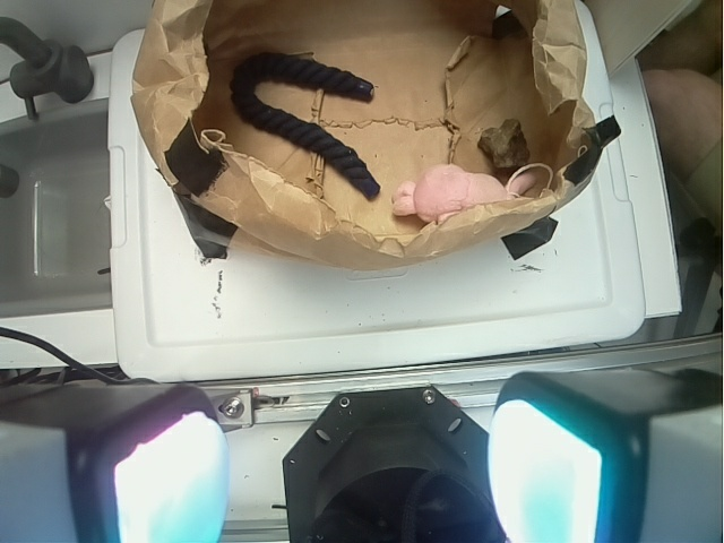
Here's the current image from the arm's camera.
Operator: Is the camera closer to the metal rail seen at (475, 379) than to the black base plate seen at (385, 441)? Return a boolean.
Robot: False
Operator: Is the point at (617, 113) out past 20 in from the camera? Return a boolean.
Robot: False
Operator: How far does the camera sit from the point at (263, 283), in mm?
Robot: I'd say 288 mm.
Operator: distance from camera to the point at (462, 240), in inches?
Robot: I'd say 6.4 in.
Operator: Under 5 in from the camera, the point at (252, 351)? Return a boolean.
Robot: False
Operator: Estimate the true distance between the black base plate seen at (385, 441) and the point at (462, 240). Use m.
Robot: Straight line: 0.139 m.
